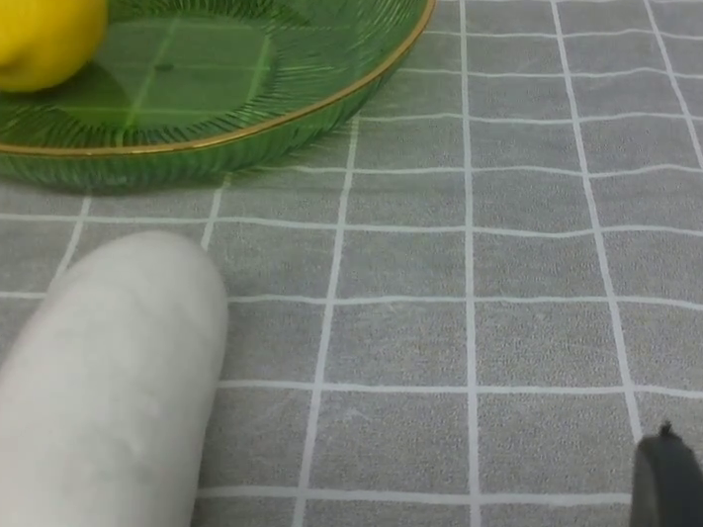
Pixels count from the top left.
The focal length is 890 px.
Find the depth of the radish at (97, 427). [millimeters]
209
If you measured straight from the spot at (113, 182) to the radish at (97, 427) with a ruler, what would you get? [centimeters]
14.8
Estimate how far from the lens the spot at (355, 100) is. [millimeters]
346
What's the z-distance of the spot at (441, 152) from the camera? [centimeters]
36.4
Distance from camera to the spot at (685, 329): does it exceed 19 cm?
Yep.
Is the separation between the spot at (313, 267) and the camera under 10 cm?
Nope.
